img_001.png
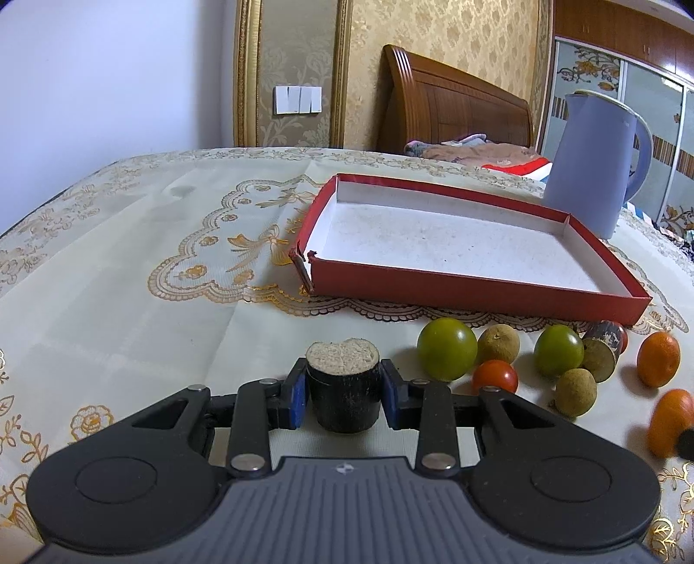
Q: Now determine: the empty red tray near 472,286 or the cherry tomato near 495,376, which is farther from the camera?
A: The empty red tray.
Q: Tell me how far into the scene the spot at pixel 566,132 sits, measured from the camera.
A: 398 mm.
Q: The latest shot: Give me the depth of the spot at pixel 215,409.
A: 92 mm.
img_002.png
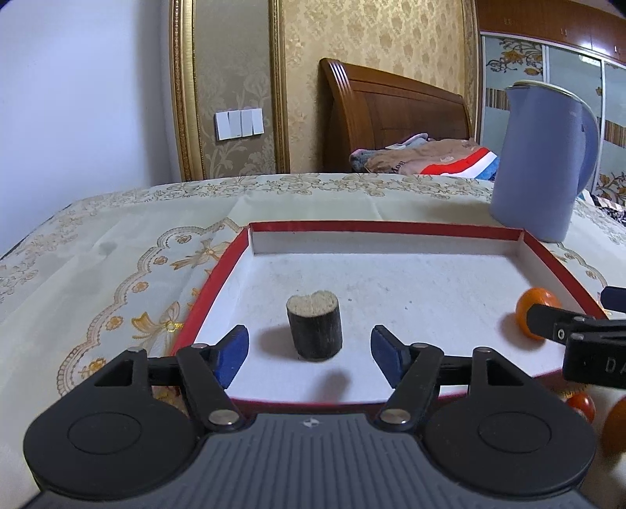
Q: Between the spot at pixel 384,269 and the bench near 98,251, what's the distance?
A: 358 mm.
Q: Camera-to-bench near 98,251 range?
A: 319 mm.
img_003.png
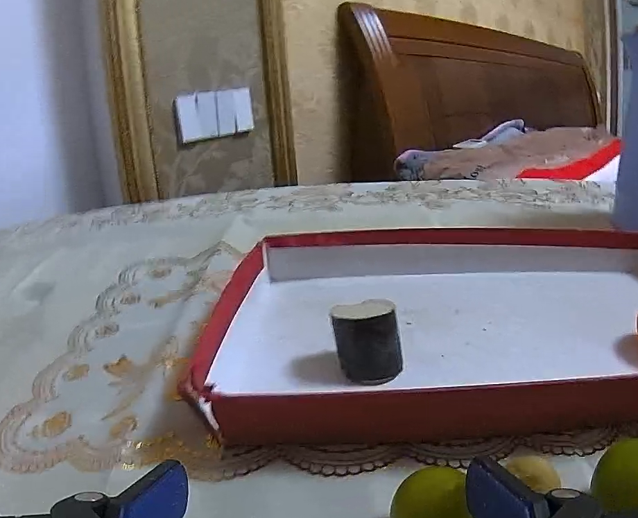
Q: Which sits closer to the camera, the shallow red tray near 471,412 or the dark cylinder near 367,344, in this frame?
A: The shallow red tray.
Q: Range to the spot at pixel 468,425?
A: 201 mm.
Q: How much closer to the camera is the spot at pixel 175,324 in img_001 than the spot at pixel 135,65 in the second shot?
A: 411 mm.
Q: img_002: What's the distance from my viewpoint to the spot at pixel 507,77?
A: 2309 mm.
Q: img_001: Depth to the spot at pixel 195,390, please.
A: 92 mm.
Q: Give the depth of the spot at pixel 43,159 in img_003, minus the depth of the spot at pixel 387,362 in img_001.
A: 720 mm.
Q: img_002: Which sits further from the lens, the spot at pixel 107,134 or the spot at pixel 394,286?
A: The spot at pixel 107,134.
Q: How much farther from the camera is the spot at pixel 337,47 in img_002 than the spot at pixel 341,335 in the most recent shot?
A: 782 mm.
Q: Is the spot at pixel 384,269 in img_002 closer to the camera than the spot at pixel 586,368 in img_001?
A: No.
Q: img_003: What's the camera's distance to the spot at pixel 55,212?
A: 892 mm.
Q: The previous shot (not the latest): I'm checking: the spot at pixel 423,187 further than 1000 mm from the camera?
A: No.
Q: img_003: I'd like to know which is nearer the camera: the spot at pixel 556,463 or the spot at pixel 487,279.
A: The spot at pixel 556,463.
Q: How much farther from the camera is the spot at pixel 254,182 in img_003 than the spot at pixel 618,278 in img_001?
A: 853 mm.
